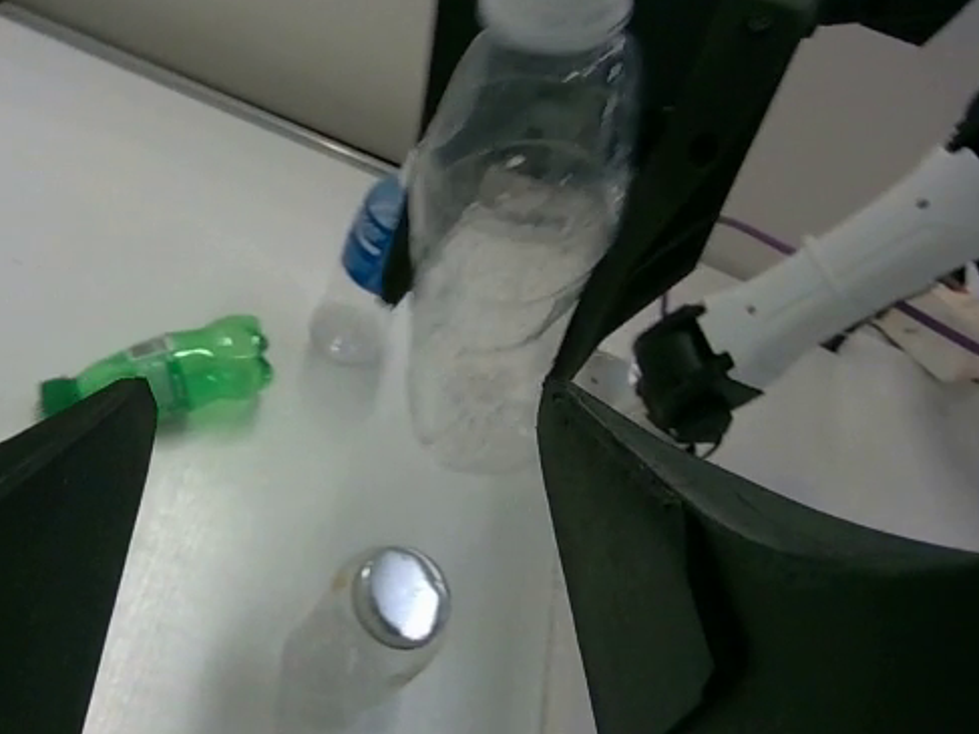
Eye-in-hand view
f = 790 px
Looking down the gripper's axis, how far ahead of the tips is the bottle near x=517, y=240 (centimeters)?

Looks like 5.3 centimeters.

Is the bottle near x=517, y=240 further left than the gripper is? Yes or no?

No

